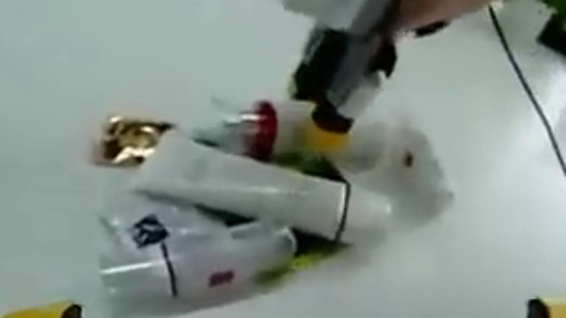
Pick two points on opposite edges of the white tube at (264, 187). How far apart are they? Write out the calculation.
True size ≈ 19.0 cm
Opposite edges: (150, 159), (389, 219)
Size in pixels = √((389 − 150)² + (219 − 159)²) = 246 px
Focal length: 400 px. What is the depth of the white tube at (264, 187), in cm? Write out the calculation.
Distance = focal length × true size ÷ size in pixels = 400 × 19.0 ÷ 246 = 30.9 cm
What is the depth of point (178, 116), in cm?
37.0
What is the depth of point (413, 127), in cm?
39.2
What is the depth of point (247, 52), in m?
0.504
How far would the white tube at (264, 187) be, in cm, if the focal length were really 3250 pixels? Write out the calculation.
Distance = focal length × true size ÷ size in pixels = 3250 × 19.0 ÷ 246 = 251.0 cm
